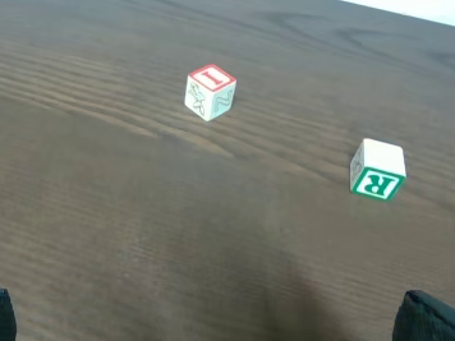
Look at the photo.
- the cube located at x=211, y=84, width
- 4.3 centimeters.
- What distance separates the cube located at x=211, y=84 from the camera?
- 33.3 centimeters.
